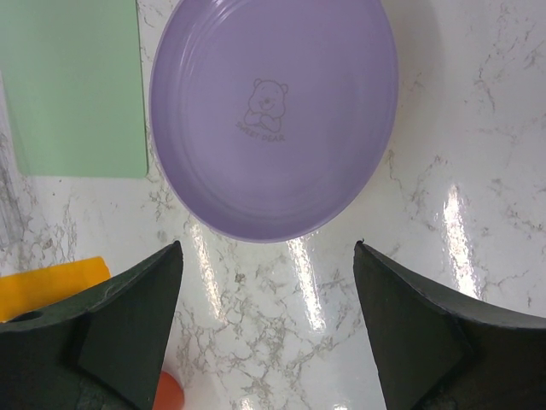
measured depth of the spot at pixel 274,166 (inches) = 10.5
depth to the spot at pixel 361,57 (inches) = 8.7
the spot at pixel 302,119 observed depth (inches) = 10.0
